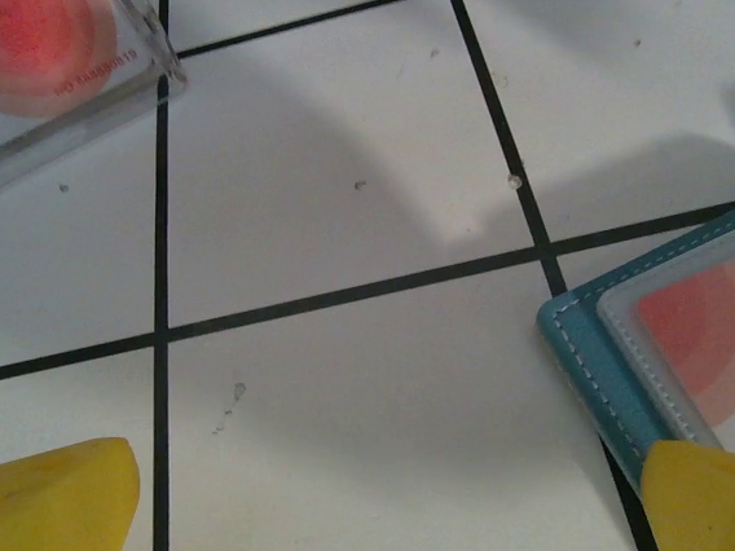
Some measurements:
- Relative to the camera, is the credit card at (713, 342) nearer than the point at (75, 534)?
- No.
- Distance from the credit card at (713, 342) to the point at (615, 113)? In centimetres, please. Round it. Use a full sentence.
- The straight-line distance between the point at (615, 113) and the credit card at (713, 342) is 7 cm.
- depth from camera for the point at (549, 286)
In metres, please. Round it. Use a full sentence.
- The point at (549, 286) has a depth from the camera of 0.12 m.
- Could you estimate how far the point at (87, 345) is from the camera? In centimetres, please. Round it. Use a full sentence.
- The point at (87, 345) appears at a camera distance of 14 cm.
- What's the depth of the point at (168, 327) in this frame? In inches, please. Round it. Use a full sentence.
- Measured from the camera, the point at (168, 327) is 5 in away.
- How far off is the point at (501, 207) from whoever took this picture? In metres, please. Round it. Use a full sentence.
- The distance between the lens and the point at (501, 207) is 0.13 m.
